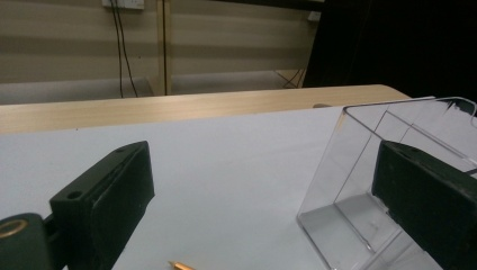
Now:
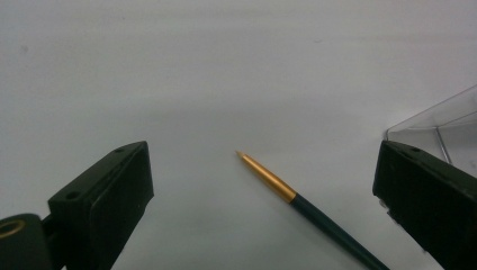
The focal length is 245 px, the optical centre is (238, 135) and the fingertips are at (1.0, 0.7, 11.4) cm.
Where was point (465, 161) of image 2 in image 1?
[365, 224]
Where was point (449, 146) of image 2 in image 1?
[349, 216]
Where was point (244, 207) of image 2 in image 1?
out of view
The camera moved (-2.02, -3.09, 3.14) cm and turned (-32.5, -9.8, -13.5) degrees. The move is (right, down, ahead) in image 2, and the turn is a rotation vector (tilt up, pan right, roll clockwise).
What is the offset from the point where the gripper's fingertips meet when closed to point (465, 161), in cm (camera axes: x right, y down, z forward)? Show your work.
Same point in image 1: (365, 224)
Lens distortion: small
Without the rotation = (365, 224) rotated by (32.5, 9.8, 13.5) degrees = (403, 116)
Parallax in x = 403 - 465 = -62 px
Pixels from centre = 403 - 238 = 165 px
Depth = (focal length * move right - pixels from centre * move ahead) / parallax = (245 * (-2.02) - 165 * 3.14) / (-62) = (-494.9 - 518.1) / (-62) = -1013 / (-62) = 16.3 cm
Right of the camera = (x - centre x) * depth / focal length = (465 - 238) * 16.3 / 245 = 15.1 cm
Down from the camera = (y - centre y) * depth / focal length = (161 - 135) * 16.3 / 245 = 1.7 cm
From the fingertips = (right, down, depth) - fingertips = (15.1, 1.7, 16.3) - (1.0, 0.7, 11.4) = (14.1, 1.0, 4.9) cm
Would the fingertips close on that exact spot? no
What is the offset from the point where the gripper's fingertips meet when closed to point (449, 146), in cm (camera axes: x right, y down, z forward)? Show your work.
Same point in image 1: (349, 216)
Lens distortion: small
Without the rotation = (349, 216) rotated by (32.5, 9.8, 13.5) degrees = (390, 105)
Parallax in x = 390 - 449 = -59 px
Pixels from centre = 390 - 238 = 152 px
Depth = (focal length * move right - pixels from centre * move ahead) / parallax = (245 * (-2.02) - 152 * 3.14) / (-59) = (-494.9 - 477.28) / (-59) = -972.18 / (-59) = 16.5 cm
Right of the camera = (x - centre x) * depth / focal length = (449 - 238) * 16.5 / 245 = 14.2 cm
Down from the camera = (y - centre y) * depth / focal length = (146 - 135) * 16.5 / 245 = 0.7 cm
From the fingertips = (right, down, depth) - fingertips = (14.2, 0.7, 16.5) - (1.0, 0.7, 11.4) = (13.2, 0.0, 5.1) cm
Would the fingertips close on that exact spot? no
